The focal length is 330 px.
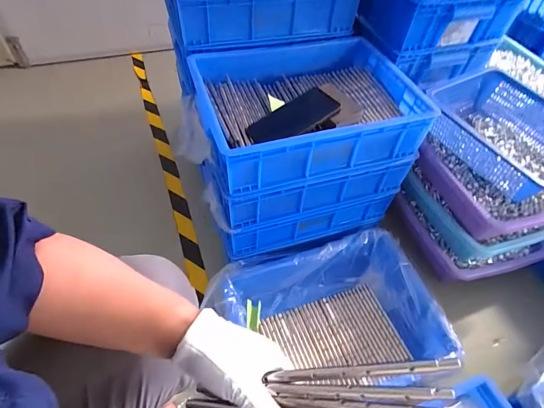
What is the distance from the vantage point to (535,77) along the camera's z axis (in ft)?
3.301

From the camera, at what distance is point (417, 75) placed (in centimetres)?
80.9

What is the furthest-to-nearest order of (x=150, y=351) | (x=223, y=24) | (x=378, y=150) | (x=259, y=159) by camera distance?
(x=223, y=24), (x=378, y=150), (x=259, y=159), (x=150, y=351)

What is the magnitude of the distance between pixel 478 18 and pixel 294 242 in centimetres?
63.1

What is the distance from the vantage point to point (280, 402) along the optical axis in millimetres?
275

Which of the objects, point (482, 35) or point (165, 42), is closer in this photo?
point (482, 35)

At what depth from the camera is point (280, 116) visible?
62.1 cm

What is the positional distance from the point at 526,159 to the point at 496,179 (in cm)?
8.7

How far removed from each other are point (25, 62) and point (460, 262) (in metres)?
1.687

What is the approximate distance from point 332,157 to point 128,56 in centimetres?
125.0

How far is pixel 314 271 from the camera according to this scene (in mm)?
786

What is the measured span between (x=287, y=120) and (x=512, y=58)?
0.908m

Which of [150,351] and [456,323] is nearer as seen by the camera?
[150,351]

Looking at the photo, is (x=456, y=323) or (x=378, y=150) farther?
(x=456, y=323)

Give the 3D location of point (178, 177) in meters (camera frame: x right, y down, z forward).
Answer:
(-0.297, -0.085, 1.063)

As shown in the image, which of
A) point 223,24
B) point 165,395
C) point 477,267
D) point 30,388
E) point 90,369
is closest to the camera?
point 30,388

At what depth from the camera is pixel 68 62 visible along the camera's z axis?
4.544 feet

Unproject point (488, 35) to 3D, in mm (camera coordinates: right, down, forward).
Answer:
(501, -388, 773)

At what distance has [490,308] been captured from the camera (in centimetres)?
80.9

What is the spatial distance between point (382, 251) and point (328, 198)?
0.754 feet

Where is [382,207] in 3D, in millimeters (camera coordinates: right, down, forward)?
(269, 9, 811)

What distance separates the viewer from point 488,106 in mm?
786

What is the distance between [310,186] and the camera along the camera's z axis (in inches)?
25.33
